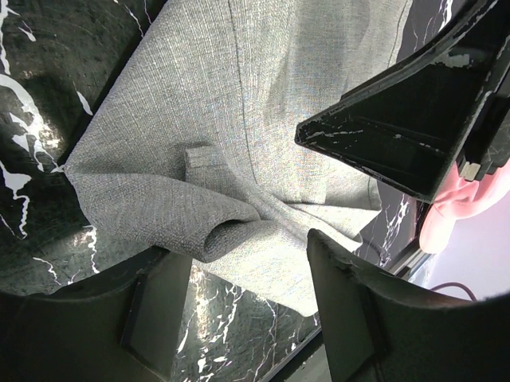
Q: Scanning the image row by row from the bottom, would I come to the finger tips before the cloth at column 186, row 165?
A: yes
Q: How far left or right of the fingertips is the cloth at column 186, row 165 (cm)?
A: left: 3.5 centimetres
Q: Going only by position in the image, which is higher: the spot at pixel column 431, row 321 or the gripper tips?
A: the gripper tips
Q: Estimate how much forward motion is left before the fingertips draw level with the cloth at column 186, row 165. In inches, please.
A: 1.4 inches
